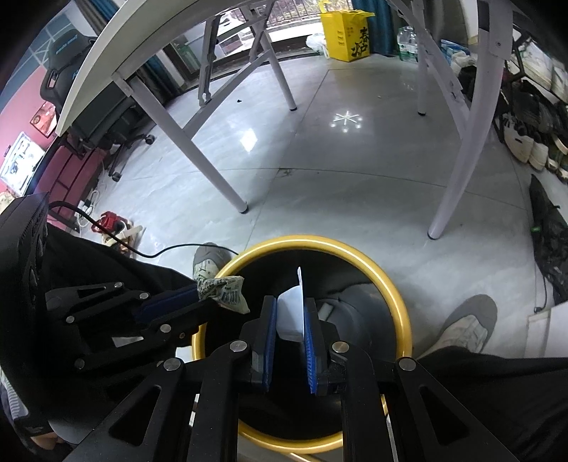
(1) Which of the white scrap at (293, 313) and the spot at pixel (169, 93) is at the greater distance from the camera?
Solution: the spot at pixel (169, 93)
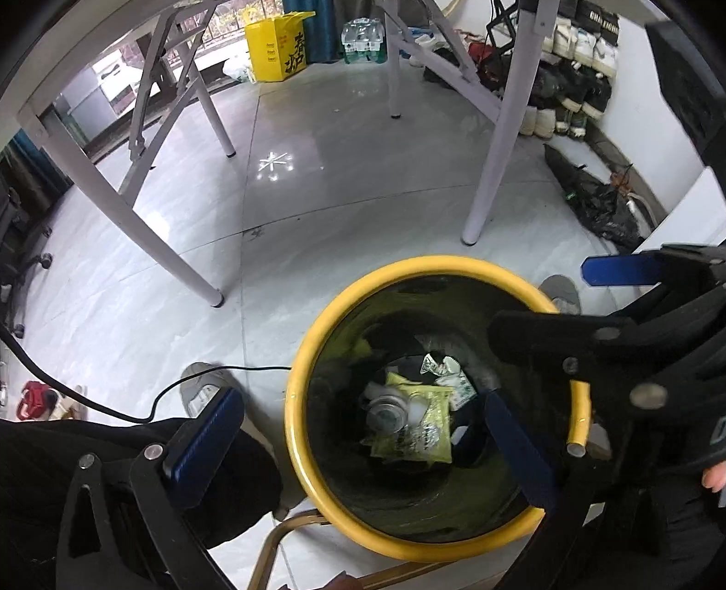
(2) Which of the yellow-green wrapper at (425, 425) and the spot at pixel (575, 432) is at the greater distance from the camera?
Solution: the yellow-green wrapper at (425, 425)
